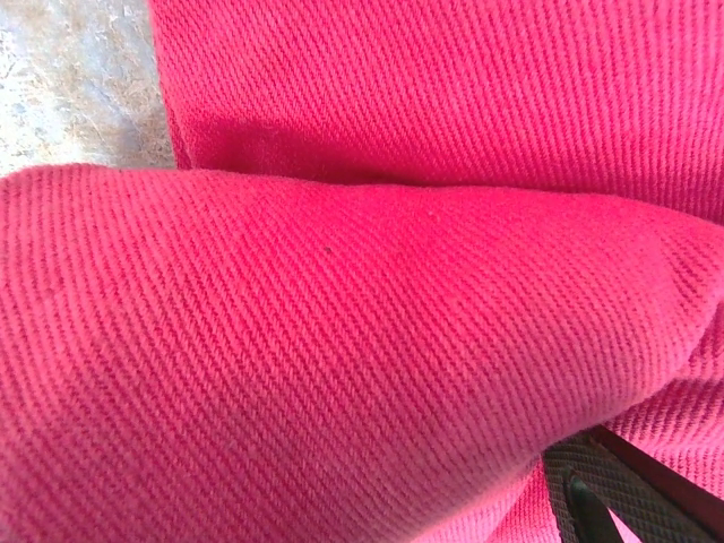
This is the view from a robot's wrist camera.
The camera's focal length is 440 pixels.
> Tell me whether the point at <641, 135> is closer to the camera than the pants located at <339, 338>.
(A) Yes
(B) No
B
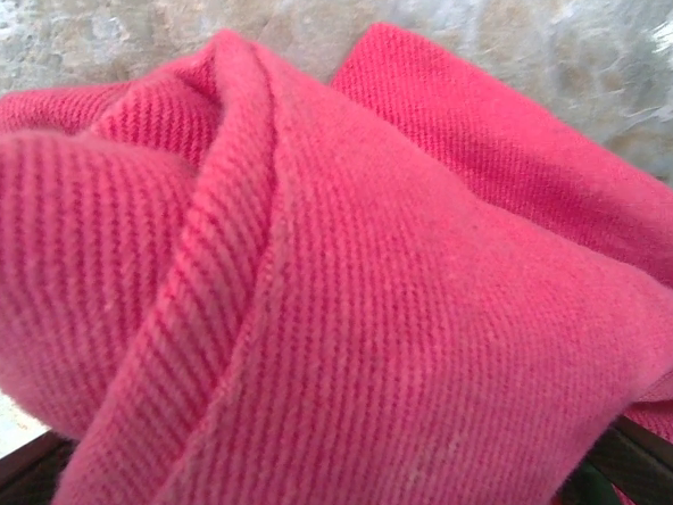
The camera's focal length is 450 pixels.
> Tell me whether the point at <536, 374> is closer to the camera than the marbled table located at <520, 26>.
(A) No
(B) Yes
B
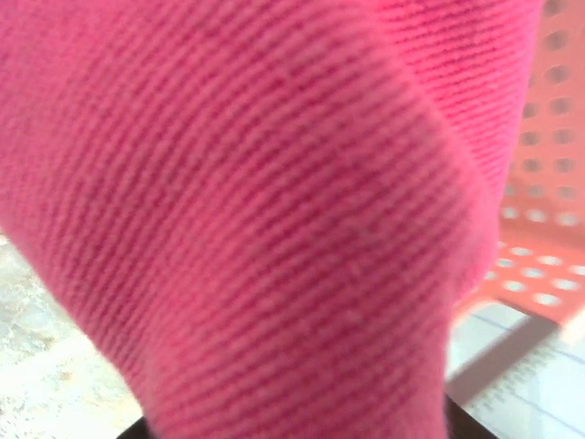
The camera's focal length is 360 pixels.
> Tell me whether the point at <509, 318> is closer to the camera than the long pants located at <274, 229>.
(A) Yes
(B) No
B
